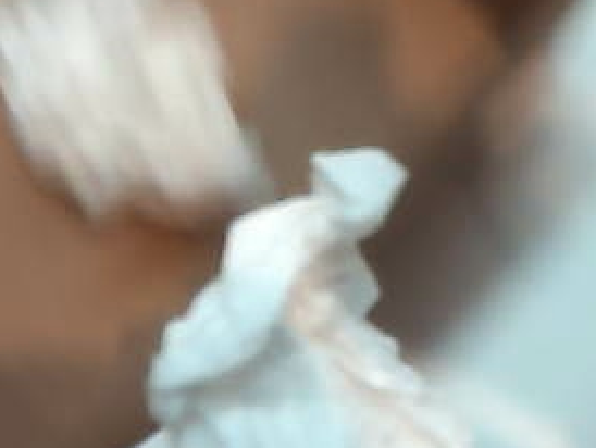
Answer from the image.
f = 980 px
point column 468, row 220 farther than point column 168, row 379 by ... 6 in
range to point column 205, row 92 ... 8 in
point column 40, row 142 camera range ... 8 in
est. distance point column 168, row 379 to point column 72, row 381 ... 5 in
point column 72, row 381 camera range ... 8 in
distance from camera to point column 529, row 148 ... 9 in
